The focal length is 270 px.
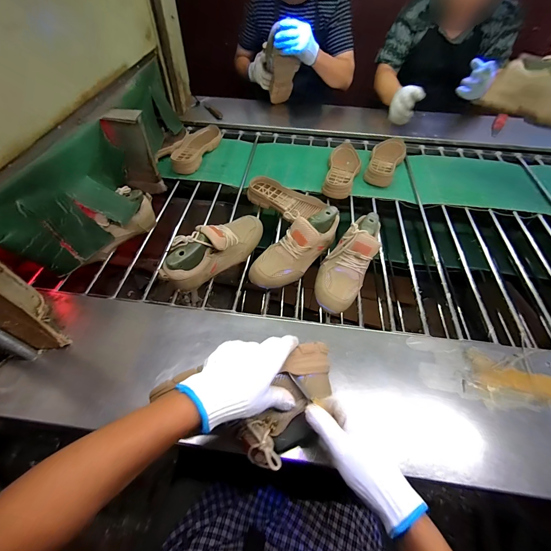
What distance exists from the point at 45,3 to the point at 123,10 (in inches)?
10.45

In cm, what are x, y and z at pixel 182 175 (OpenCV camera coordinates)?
(-30.0, -32.0, 85.1)

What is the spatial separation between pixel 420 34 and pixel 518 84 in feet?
1.79

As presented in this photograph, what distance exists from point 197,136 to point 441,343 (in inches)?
38.92

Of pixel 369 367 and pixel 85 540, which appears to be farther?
pixel 85 540

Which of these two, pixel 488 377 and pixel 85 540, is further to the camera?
pixel 85 540

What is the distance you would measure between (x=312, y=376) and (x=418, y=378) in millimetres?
219

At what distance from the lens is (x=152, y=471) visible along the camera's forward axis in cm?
91.0

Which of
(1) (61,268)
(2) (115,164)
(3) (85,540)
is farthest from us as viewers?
(3) (85,540)

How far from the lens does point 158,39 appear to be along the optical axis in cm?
85.5

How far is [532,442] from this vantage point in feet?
1.50

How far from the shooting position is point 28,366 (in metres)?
0.48

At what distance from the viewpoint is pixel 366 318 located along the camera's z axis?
1.05m

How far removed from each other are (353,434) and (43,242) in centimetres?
68.5

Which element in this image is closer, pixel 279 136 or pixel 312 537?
pixel 312 537

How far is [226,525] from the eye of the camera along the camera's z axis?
471 mm

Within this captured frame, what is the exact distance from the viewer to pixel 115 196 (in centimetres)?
62.5

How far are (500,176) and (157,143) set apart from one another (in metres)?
1.20

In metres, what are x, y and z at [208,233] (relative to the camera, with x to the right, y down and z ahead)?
(-0.147, -0.092, 0.578)

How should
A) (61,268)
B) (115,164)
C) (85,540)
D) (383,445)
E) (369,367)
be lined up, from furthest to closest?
1. (85,540)
2. (115,164)
3. (61,268)
4. (369,367)
5. (383,445)

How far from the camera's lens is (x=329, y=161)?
3.096 ft

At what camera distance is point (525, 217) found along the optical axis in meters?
0.87

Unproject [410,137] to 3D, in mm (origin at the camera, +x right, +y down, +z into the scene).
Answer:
(498, -513, 1024)
